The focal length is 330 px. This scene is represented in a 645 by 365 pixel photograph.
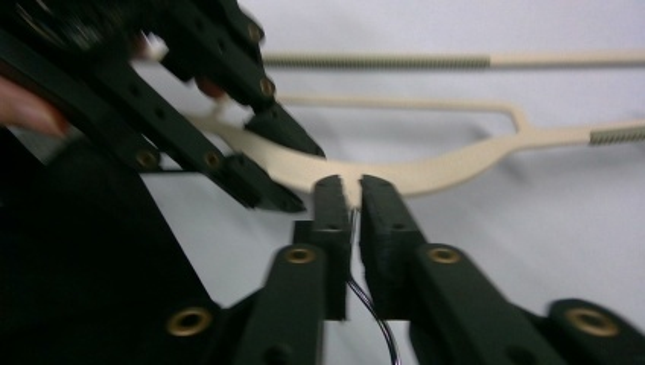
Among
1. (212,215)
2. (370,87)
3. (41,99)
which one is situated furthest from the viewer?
(370,87)

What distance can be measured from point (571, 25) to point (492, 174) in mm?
129

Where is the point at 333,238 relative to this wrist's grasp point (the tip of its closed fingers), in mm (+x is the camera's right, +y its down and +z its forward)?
(-6, 6, -39)

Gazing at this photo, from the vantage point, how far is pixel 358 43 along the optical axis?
223 millimetres

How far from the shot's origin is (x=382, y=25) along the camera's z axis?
0.230 metres

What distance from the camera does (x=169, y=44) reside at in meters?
0.133

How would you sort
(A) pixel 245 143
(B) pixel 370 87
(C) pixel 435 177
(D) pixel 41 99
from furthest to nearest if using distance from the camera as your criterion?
(B) pixel 370 87 > (A) pixel 245 143 > (C) pixel 435 177 > (D) pixel 41 99

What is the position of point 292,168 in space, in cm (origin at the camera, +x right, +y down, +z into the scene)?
(-1.2, -0.6, 13.6)

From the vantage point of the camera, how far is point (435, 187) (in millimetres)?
116

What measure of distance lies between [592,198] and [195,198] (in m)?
0.200

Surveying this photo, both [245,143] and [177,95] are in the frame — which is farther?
[177,95]

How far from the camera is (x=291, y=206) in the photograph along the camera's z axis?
14.5 centimetres

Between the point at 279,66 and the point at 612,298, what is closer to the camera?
the point at 612,298

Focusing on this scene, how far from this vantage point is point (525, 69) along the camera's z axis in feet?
0.653

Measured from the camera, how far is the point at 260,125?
0.478ft

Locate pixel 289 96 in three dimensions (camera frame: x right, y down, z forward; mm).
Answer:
(-20, -53, 206)

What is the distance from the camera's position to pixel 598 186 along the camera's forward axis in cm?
16.1

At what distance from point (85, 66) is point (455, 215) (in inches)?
6.21

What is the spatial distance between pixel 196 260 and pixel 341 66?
0.473 feet

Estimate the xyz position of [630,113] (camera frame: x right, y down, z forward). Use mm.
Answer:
(167, -37, 177)

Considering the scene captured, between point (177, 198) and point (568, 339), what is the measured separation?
0.578ft

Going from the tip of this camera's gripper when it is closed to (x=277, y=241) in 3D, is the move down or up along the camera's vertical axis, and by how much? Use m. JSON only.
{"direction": "down", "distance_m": 0.023}

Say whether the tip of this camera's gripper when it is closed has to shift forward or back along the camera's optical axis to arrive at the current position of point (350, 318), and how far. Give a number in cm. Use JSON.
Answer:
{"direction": "forward", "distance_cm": 3.2}

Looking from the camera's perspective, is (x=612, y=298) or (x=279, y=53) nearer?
(x=612, y=298)

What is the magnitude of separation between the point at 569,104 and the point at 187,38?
0.655ft

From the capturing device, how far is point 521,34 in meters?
0.213

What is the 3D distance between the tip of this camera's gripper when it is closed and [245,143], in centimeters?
5.9
